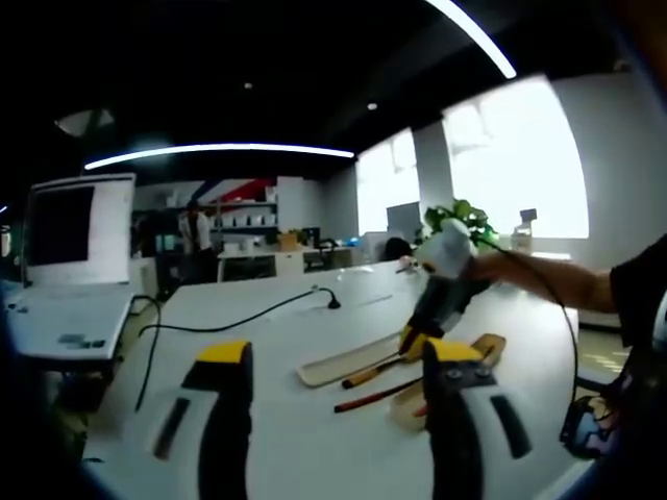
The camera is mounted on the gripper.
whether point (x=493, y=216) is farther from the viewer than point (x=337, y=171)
No
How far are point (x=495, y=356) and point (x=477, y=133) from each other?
9.3 feet
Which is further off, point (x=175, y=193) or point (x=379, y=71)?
Point (x=175, y=193)
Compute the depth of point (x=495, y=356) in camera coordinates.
0.8 feet
